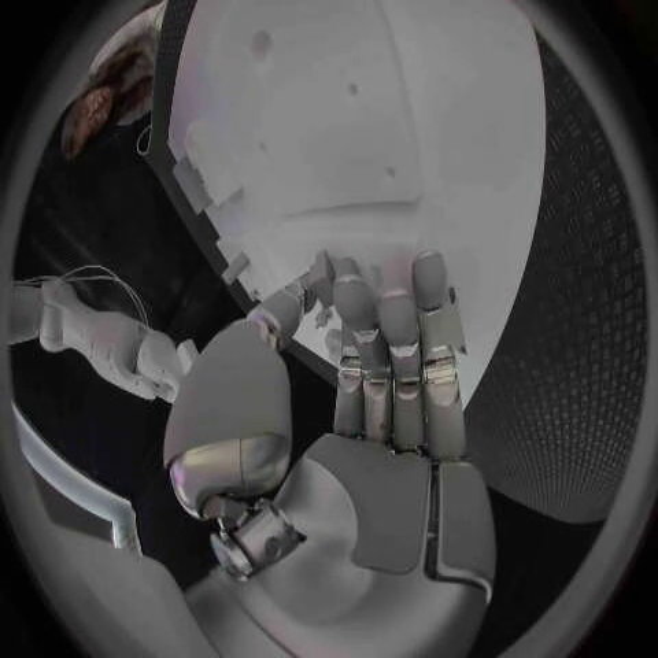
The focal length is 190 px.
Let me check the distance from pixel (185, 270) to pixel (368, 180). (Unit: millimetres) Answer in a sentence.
It's about 803 mm.
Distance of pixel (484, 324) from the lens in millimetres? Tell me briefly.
89 mm from the camera.
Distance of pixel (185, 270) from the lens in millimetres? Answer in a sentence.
It's 594 mm away.
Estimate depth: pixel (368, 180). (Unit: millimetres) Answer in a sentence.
I'd say 73 mm.
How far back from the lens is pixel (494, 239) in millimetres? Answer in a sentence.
The depth is 60 mm.
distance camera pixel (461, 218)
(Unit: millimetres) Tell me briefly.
About 66 mm.
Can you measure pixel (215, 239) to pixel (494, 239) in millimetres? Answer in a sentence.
That's roughly 415 mm.
